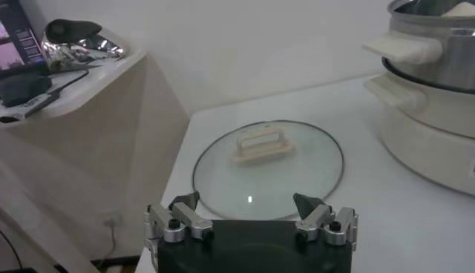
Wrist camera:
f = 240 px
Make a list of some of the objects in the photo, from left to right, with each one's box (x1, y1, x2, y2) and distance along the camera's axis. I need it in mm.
1. black plastic device: [0, 73, 52, 107]; 423 mm
2. glass pot lid: [193, 121, 344, 220]; 452 mm
3. metal steamer pot: [364, 0, 475, 94]; 258 mm

